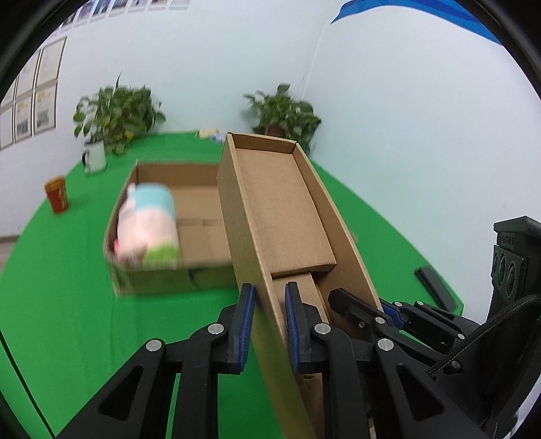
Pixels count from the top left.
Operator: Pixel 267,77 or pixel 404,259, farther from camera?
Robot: Pixel 267,77 sits farther back.
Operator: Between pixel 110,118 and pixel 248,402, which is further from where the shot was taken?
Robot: That's pixel 110,118.
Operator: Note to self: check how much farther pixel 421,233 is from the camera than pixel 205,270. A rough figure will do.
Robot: That's about 38 centimetres.
